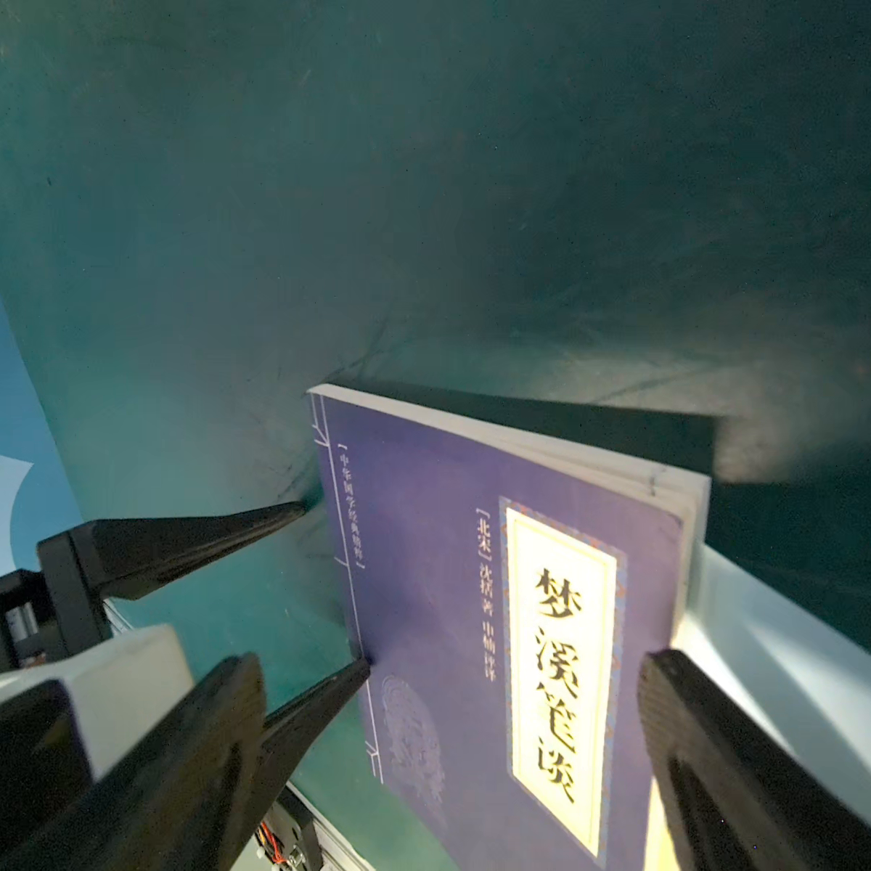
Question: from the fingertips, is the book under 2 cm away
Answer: no

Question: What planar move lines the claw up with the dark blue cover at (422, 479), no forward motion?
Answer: Slide 0.6 cm left and 0.7 cm up.

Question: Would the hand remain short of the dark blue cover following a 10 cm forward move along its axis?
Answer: no

